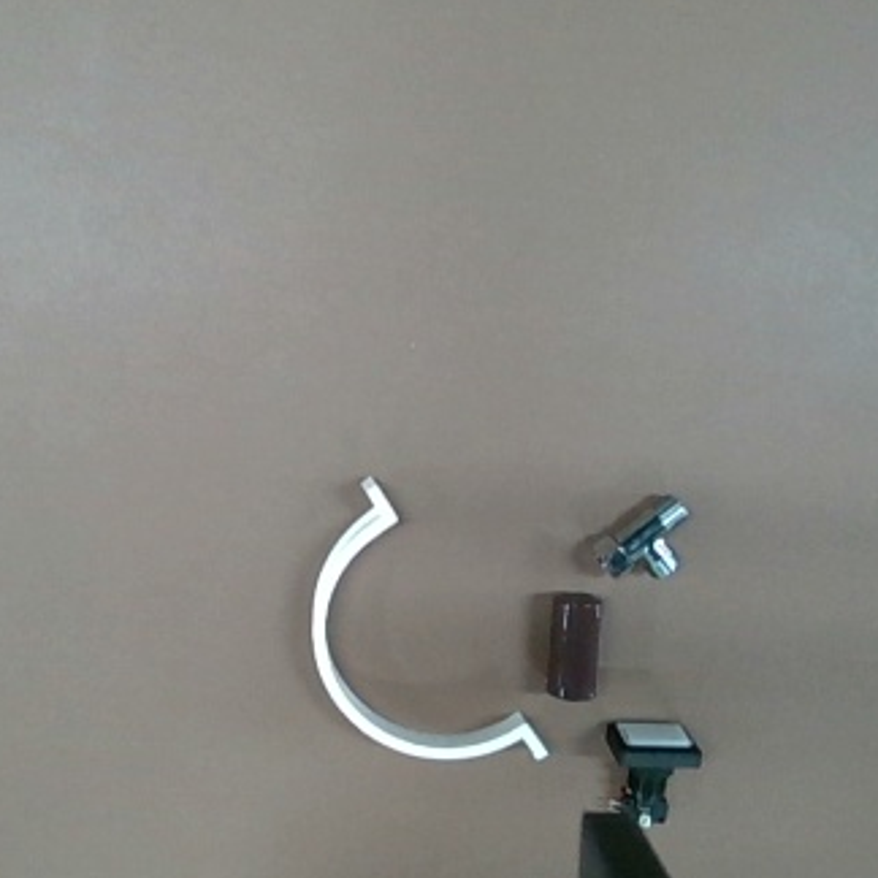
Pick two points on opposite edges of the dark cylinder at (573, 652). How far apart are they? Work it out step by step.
Physical span ≈ 6.4 cm
Edge pixels: (571, 700), (577, 595)
Apparent span = √((577 − 571)² + (700 − 595)²) = 105 px
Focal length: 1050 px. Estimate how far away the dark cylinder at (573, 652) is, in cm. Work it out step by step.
Depth = focal length × physical span / apparent span = 1050 × 6.4 / 105 = 64.0 cm
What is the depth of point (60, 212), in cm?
60.6
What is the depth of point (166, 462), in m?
0.627
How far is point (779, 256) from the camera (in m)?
0.624
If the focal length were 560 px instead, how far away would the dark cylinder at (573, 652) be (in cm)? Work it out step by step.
Depth = focal length × physical span / apparent span = 560 × 6.4 / 105 = 34.1 cm
